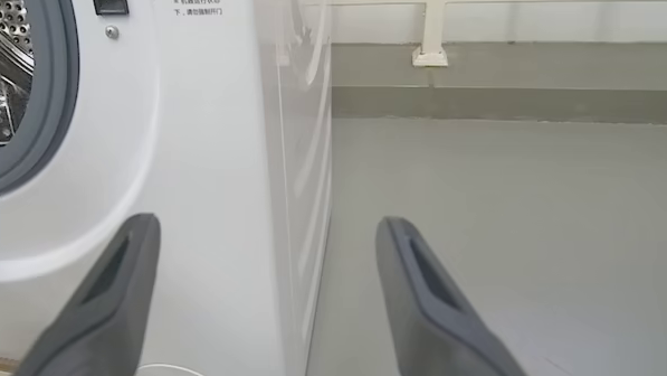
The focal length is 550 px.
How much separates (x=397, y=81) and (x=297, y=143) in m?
0.699

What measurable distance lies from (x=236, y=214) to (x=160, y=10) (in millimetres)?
148

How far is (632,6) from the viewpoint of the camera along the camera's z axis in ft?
3.915

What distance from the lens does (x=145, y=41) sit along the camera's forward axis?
12.80 inches

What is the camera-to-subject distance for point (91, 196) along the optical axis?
1.324ft

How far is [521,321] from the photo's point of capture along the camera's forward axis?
2.343ft

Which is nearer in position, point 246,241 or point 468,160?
point 246,241

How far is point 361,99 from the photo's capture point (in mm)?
1120

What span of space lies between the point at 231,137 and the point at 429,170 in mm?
689

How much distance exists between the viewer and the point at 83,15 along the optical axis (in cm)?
32.0

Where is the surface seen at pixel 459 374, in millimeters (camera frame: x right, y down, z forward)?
(16, 23, 75)

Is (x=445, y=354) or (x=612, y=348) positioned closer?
(x=445, y=354)

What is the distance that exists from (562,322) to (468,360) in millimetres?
697

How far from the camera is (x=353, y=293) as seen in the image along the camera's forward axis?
29.19 inches

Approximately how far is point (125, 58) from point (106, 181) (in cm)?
10.5

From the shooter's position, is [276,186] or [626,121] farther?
[626,121]

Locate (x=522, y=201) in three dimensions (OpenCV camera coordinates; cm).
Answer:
(28.9, 2.0, 91.6)

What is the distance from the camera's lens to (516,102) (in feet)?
3.683

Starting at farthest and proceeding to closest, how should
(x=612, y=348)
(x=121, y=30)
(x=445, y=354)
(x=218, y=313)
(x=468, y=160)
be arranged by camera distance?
1. (x=468, y=160)
2. (x=612, y=348)
3. (x=218, y=313)
4. (x=121, y=30)
5. (x=445, y=354)

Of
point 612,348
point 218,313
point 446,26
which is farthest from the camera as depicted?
point 446,26

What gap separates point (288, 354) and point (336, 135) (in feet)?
2.120

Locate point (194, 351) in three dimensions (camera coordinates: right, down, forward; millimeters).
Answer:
(-118, 140, 471)

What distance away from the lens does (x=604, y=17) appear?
1212mm
